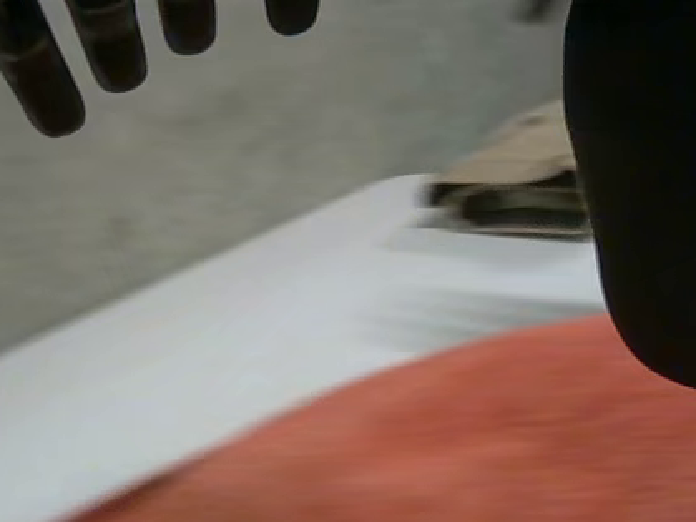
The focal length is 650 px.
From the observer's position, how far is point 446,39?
106.0cm

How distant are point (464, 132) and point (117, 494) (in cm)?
92.3

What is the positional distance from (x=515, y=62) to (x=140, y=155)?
78.5 cm

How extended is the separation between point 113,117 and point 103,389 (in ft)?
1.071

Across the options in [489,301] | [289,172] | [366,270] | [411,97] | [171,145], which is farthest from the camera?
[411,97]

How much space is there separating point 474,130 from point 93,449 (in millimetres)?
907

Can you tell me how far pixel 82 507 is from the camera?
1.038ft

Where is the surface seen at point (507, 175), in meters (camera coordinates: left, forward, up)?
(-0.137, 0.573, 0.074)

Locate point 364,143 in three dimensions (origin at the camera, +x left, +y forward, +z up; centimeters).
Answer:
(-2.2, 94.5, 16.8)

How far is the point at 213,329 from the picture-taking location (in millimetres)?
530

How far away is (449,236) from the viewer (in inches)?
24.59

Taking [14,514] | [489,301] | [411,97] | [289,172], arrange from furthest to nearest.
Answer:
[411,97], [289,172], [489,301], [14,514]

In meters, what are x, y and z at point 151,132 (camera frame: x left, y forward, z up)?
(0.213, 0.701, 0.140)

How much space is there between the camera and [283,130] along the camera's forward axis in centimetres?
83.3

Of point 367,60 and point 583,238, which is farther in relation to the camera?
point 367,60

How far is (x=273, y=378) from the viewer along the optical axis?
1.381ft

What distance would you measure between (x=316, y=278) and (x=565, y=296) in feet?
0.744

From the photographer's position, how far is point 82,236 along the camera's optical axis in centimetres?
65.1

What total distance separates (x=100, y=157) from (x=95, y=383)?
0.278 metres

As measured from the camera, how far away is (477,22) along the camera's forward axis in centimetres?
112.0

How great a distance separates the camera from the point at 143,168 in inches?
27.44

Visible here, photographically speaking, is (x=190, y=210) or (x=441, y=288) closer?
(x=441, y=288)

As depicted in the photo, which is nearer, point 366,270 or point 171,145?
point 366,270
